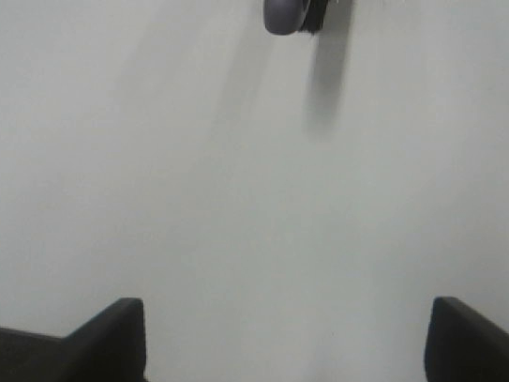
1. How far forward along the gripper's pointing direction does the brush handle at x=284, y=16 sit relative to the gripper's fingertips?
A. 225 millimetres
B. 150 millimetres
A
